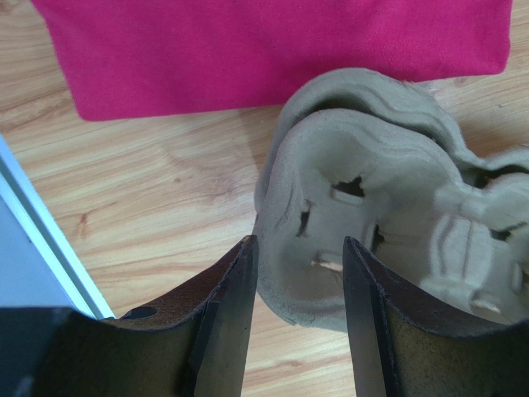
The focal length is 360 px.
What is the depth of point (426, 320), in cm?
6.8
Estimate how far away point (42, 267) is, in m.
0.289
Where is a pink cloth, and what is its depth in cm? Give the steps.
Pixel: (161, 57)
Opposite edges: (58, 60), (506, 60)
Span in pixels = 506 - 58 = 448 px
Real span ~ 23.7 cm
Distance = focal length * real span / span in pixels = 360 * 23.7 / 448 = 19.0 cm
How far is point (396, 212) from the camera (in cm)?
20.0
